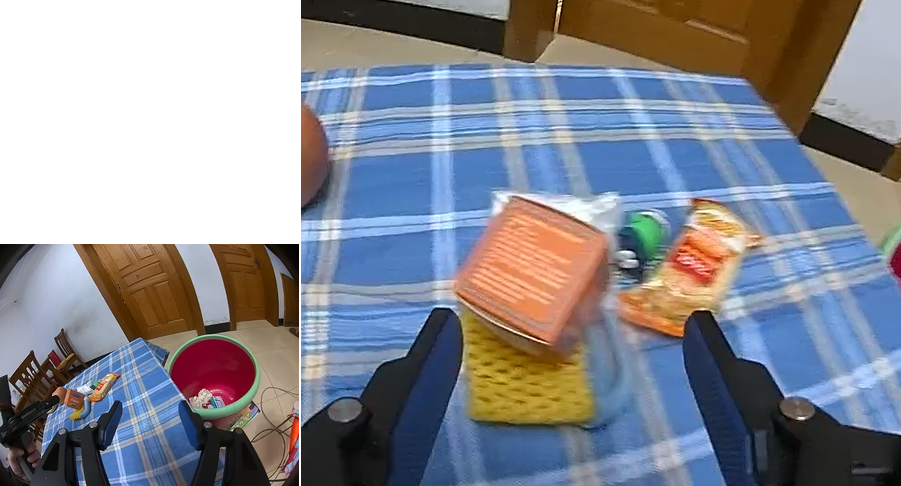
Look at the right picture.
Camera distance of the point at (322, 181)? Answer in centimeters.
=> 23.5 cm
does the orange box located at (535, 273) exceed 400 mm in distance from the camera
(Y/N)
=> N
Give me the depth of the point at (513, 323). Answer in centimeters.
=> 16.3 cm
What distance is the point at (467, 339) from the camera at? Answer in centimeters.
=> 20.2 cm
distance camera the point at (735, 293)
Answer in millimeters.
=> 261 mm
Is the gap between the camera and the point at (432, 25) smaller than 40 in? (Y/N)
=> N
